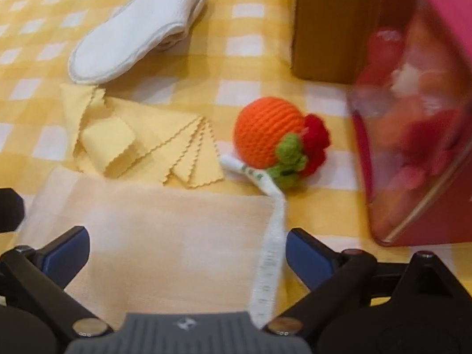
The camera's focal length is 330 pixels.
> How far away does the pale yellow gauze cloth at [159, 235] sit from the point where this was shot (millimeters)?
174 mm
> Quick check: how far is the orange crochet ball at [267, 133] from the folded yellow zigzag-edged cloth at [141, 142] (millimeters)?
86 mm
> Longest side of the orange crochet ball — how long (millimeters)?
40 mm
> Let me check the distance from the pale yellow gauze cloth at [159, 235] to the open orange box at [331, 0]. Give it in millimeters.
170 mm
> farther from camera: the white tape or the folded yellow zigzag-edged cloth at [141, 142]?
The folded yellow zigzag-edged cloth
